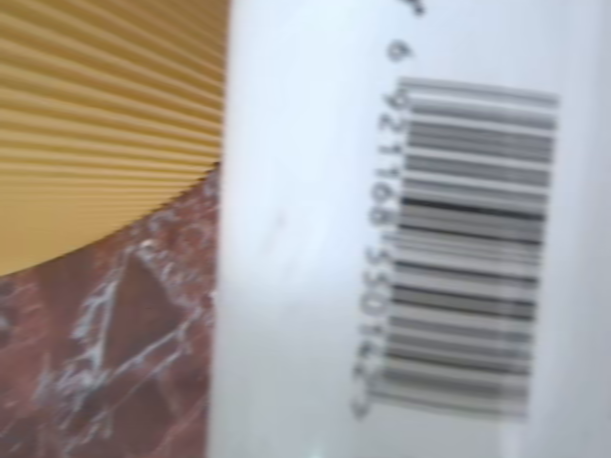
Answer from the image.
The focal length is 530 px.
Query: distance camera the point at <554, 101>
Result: About 4.7 cm.
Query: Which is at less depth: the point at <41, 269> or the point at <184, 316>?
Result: The point at <184, 316>.
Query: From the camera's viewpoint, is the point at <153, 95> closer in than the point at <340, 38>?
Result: No.
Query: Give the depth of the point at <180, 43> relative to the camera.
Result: About 19.1 cm.
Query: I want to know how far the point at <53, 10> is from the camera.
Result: About 14.9 cm.
